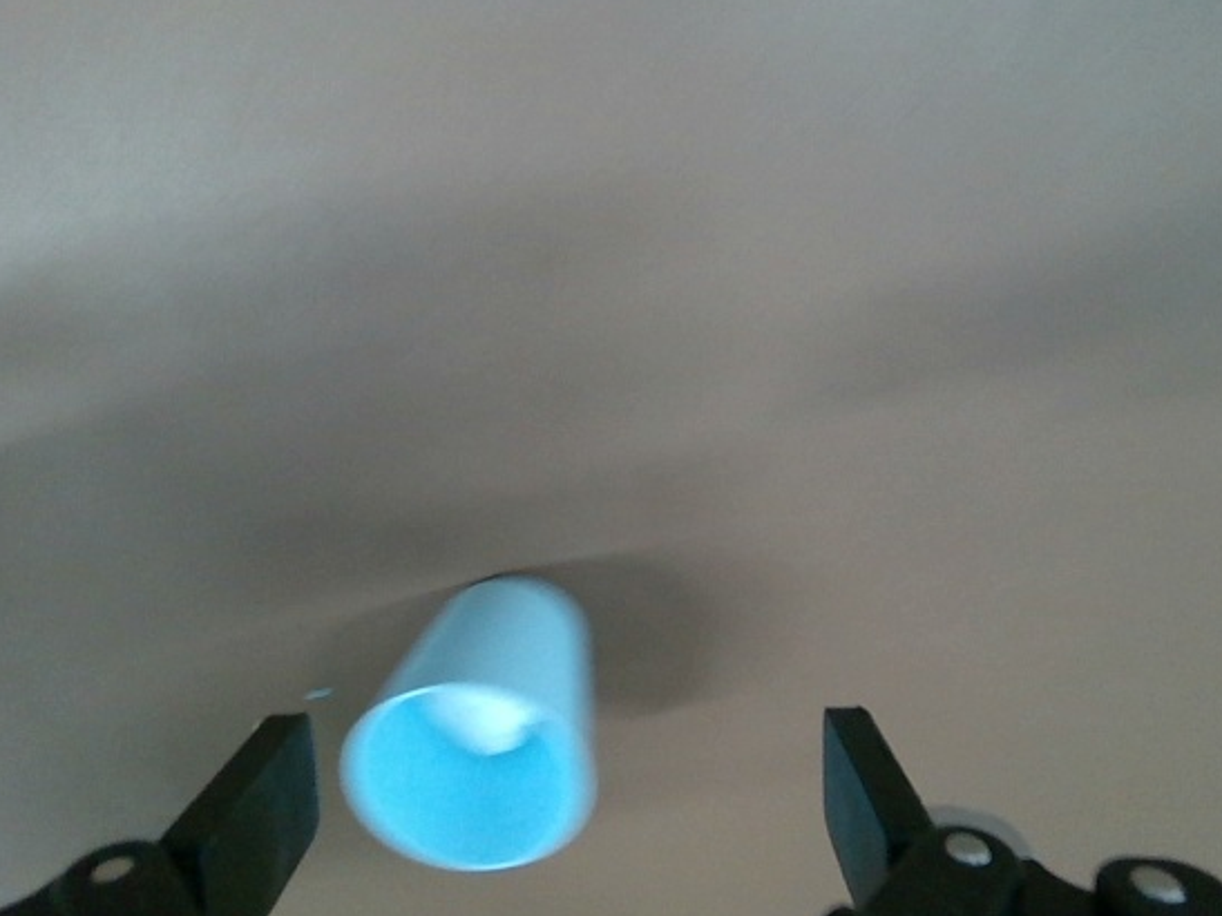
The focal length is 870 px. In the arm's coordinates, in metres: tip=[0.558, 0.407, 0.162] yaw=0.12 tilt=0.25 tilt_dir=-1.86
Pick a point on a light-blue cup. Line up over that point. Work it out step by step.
Light-blue cup: at (470, 771)
Going straight down, the gripper lands at: (641, 414)
Offset right in the picture ≈ -0.056 m
Offset up in the picture ≈ -0.111 m
Picture right, in the arm's axes = (cos(yaw), sin(yaw)) = (cos(0.12), sin(0.12)) = (0.993, 0.120)
Picture up, in the arm's axes = (-sin(yaw), cos(yaw)) = (-0.120, 0.993)
Move = offset right · picture right + offset up · picture up = -0.056 · (0.993, 0.120) + (-0.111) · (-0.120, 0.993) = (-0.042, -0.117) m
Target = tip + move = (0.558, 0.407) + (-0.042, -0.117) = (0.516, 0.290) m
Distance to move = √((-0.042)² + (-0.117)²) = 0.124 m
Lined up before moving (within 0.02 m)? 0.124 ≥ 0.02, so no
